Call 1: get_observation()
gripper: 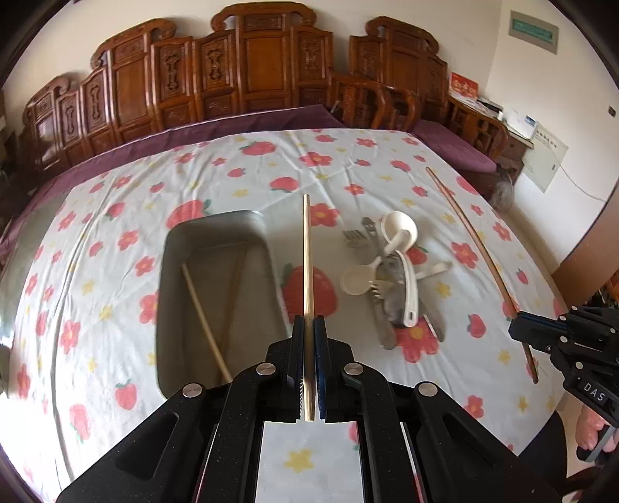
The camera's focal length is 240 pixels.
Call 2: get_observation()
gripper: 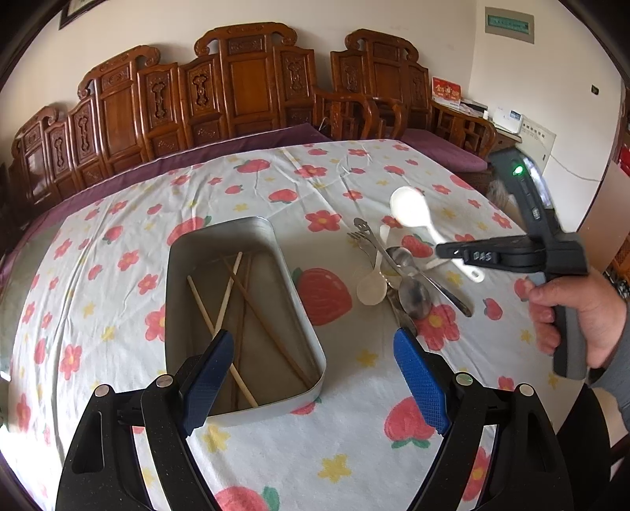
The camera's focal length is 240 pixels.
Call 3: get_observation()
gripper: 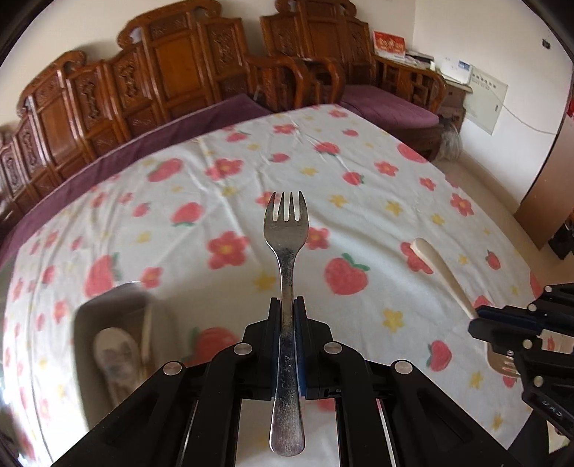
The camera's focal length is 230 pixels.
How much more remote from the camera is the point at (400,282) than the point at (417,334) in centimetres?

With the point at (417,334) set to zero depth, the point at (400,282) sits at 4.0 cm.

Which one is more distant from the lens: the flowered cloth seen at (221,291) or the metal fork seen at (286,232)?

As for the flowered cloth seen at (221,291) and the metal fork seen at (286,232), the farther away is the flowered cloth.

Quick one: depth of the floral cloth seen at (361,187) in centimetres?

The camera sees the floral cloth seen at (361,187) at a depth of 33.8 cm.

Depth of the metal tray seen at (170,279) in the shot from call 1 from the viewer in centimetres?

The distance between the lens and the metal tray seen at (170,279) in the shot from call 1 is 23.2 cm.

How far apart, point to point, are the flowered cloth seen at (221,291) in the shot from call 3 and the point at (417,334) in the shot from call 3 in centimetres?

The flowered cloth seen at (221,291) in the shot from call 3 and the point at (417,334) in the shot from call 3 sit about 21.9 cm from each other.

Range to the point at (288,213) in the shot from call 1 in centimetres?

The point at (288,213) in the shot from call 1 lies at roughly 35.2 cm from the camera.

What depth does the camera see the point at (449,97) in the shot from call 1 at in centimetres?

The depth of the point at (449,97) in the shot from call 1 is 105.4 cm.

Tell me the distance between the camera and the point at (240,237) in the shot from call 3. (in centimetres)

In camera coordinates, the point at (240,237) in the shot from call 3 has a depth of 28.5 cm.

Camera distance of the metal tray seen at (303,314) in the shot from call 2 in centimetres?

In camera coordinates, the metal tray seen at (303,314) in the shot from call 2 has a depth of 20.2 cm.

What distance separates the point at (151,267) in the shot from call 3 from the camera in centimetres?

The point at (151,267) in the shot from call 3 appears at a camera distance of 26.1 cm.

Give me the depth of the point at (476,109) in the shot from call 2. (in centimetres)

The point at (476,109) in the shot from call 2 sits 119.3 cm from the camera.

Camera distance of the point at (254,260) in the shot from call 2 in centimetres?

In camera coordinates, the point at (254,260) in the shot from call 2 has a depth of 30.0 cm.

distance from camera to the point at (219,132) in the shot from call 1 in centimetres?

The point at (219,132) in the shot from call 1 has a depth from the camera of 81.1 cm.

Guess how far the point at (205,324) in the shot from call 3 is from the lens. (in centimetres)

The depth of the point at (205,324) in the shot from call 3 is 21.4 cm.

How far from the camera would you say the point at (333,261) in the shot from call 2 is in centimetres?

Relative to the camera, the point at (333,261) in the shot from call 2 sits at a depth of 30.4 cm.

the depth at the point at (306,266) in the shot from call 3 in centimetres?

The estimated depth of the point at (306,266) in the shot from call 3 from the camera is 25.5 cm.

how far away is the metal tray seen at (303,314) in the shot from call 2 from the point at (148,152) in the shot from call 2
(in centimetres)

In the real scene, the point at (148,152) in the shot from call 2 and the metal tray seen at (303,314) in the shot from call 2 are separated by 124.4 cm, point to point.

